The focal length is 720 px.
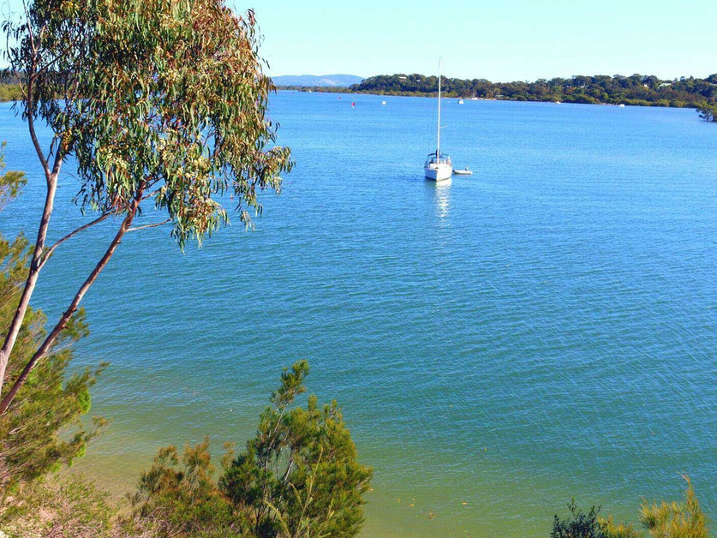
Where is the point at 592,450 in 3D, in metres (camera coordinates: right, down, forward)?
(6.95, 5.40, 21.48)

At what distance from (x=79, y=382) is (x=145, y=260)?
25.3m

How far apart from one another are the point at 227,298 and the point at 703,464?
20026 mm

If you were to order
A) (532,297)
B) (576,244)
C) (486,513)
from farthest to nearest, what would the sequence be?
(576,244)
(532,297)
(486,513)

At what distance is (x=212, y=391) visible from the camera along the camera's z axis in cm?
2391

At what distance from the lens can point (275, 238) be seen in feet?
143

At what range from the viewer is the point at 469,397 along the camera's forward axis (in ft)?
79.5

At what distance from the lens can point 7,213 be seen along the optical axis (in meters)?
44.6

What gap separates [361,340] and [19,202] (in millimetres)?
31977

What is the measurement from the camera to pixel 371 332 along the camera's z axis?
95.2ft

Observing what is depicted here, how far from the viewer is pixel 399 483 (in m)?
19.7

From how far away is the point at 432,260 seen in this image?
40616mm

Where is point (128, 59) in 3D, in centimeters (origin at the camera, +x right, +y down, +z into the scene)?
(-292, -265, 901)

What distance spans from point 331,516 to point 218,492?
2.23 m

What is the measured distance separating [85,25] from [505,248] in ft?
120

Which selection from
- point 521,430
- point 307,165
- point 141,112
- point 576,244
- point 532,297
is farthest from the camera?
point 307,165

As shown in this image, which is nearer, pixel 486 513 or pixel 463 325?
pixel 486 513

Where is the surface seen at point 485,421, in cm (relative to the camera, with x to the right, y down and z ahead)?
(401, 485, 2277)

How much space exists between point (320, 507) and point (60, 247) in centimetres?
3045

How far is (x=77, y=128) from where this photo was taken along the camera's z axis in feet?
29.6

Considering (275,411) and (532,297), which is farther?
(532,297)

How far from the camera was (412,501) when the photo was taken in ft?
62.1

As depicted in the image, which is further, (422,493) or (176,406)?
(176,406)
